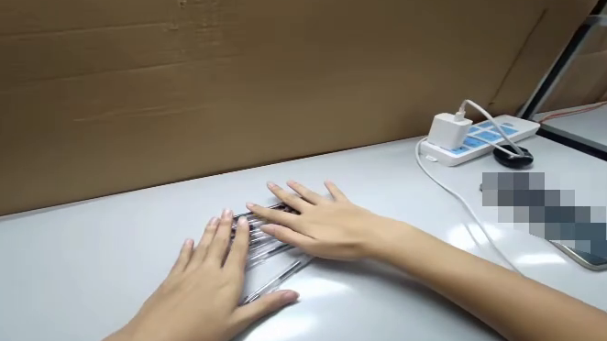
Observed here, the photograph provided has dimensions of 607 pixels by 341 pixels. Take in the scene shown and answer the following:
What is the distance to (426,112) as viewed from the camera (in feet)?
1.666

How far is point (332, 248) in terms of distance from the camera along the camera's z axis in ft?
0.947

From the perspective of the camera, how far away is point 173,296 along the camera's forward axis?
24.0cm

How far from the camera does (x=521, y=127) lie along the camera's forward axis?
52.5 centimetres

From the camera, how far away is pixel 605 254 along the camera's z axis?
31.8 cm

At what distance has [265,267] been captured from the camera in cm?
31.2

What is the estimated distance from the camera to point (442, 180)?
443mm
